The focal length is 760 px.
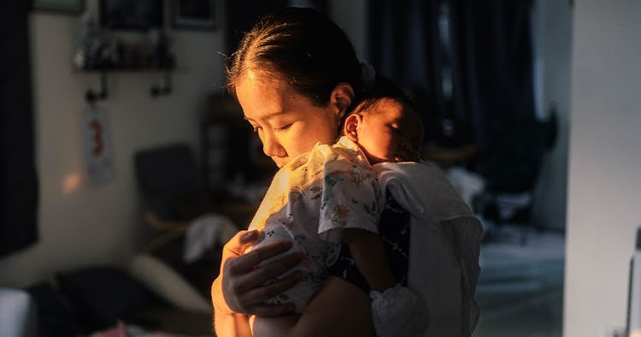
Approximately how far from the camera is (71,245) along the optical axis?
419cm

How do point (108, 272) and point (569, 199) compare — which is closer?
point (569, 199)

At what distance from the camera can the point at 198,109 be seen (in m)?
5.45

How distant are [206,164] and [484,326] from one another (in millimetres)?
2279

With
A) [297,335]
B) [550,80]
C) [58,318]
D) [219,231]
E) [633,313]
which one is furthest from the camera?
[550,80]

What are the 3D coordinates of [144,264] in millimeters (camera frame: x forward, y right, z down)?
(4367, -1020, 556)

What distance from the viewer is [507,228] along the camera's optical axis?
6914 millimetres

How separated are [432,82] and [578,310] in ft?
15.0

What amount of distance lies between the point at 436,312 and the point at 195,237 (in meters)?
3.59

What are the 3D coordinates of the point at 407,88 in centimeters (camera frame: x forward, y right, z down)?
(708, 81, -75)

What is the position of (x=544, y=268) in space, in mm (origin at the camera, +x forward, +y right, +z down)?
(5707, 1694, 752)

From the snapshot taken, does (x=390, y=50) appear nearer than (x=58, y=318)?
No

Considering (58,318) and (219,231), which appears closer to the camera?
(58,318)

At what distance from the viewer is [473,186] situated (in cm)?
604

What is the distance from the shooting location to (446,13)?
7277 mm

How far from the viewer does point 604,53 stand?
267cm

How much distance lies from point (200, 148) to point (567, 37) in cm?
347

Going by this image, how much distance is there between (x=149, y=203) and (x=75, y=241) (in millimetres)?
681

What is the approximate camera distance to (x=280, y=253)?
3.23ft

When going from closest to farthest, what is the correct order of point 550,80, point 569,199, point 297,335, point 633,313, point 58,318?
point 297,335 → point 633,313 → point 569,199 → point 58,318 → point 550,80

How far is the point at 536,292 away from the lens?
5.15 meters

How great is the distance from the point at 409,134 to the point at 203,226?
349 cm

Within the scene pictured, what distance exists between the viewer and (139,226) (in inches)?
191
